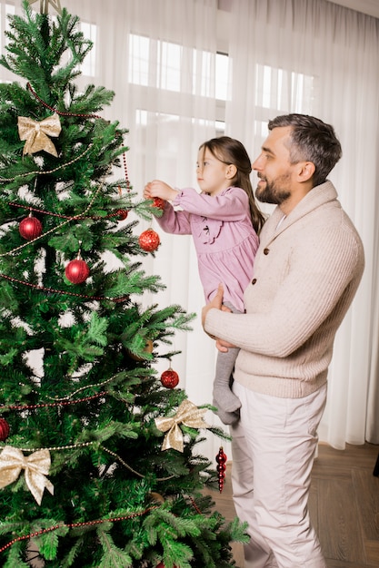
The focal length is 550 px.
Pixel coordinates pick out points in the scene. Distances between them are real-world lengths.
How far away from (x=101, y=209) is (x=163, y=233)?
1645 mm

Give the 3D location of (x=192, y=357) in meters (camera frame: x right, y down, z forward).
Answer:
(0.02, 0.42, 3.09)

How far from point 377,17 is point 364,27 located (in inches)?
4.1

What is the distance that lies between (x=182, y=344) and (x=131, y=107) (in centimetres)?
128

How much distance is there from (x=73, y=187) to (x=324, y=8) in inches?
104

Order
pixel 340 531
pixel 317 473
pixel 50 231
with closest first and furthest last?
pixel 50 231 < pixel 340 531 < pixel 317 473

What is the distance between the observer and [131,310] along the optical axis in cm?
142

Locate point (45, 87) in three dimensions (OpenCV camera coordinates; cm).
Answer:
(-35, -49, 135)

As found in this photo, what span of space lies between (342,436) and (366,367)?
0.48 metres

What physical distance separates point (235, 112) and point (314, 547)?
2.28 m

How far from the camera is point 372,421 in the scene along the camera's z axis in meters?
3.71

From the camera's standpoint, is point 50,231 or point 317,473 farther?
point 317,473

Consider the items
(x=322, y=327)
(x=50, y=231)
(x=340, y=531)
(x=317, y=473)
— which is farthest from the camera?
(x=317, y=473)

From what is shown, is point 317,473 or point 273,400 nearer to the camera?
point 273,400

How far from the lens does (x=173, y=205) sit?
1.94 m

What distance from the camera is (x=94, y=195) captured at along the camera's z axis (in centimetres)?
132

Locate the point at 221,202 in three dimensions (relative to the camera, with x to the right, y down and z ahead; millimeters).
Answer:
(107, -273, 1829)

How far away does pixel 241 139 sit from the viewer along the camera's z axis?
311cm

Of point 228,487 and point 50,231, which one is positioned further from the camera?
point 228,487

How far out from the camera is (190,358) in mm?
3094

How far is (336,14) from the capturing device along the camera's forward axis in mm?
3340

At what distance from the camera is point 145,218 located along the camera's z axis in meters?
1.41

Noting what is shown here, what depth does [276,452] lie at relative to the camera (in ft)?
5.40
